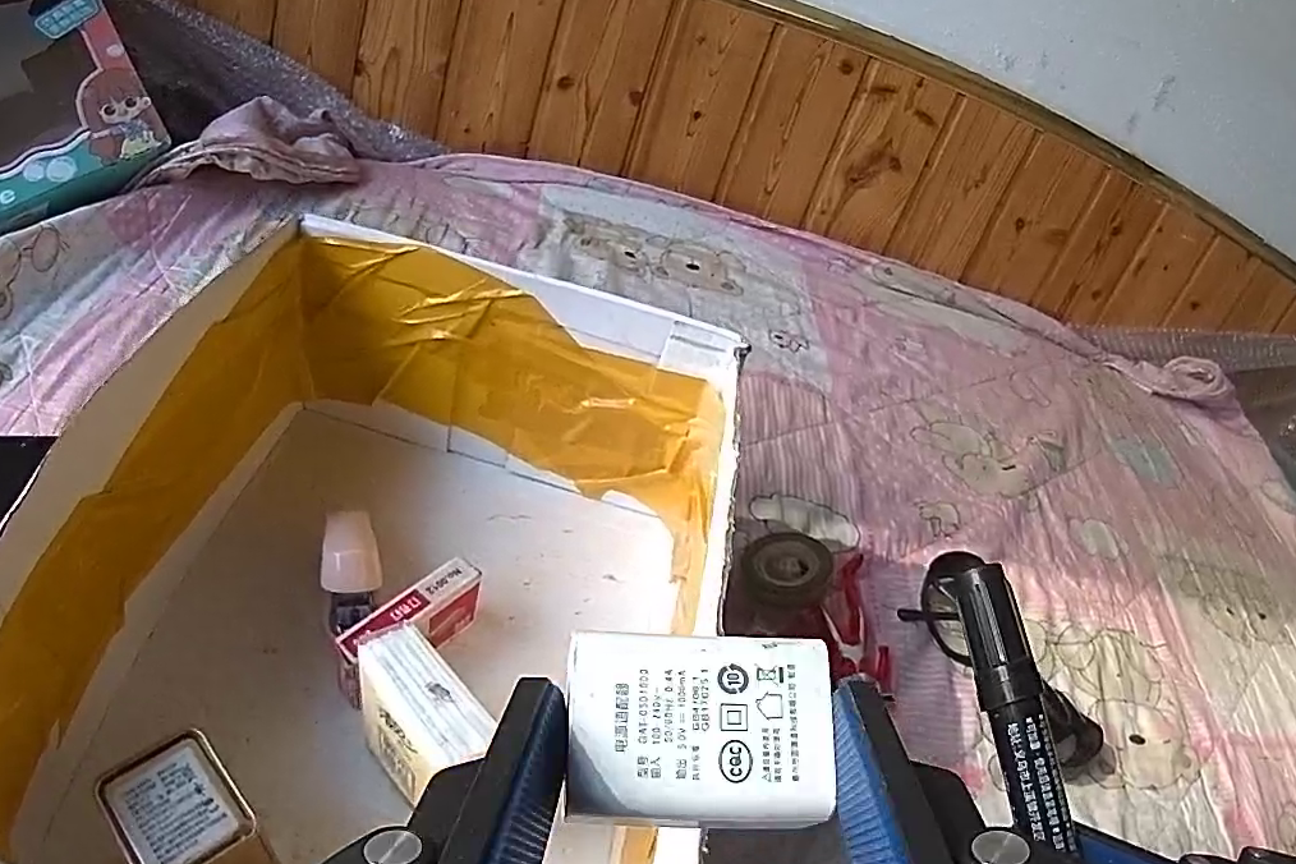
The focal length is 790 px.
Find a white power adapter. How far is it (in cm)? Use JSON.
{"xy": [699, 725], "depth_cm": 11.6}
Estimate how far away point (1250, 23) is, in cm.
54.9
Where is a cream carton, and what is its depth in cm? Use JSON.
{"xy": [421, 711], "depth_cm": 22.7}
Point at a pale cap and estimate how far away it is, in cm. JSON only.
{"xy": [347, 560], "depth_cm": 29.5}
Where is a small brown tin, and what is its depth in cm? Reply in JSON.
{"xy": [178, 812], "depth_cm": 19.3}
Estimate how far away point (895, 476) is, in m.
0.523
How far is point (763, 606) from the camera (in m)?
0.396
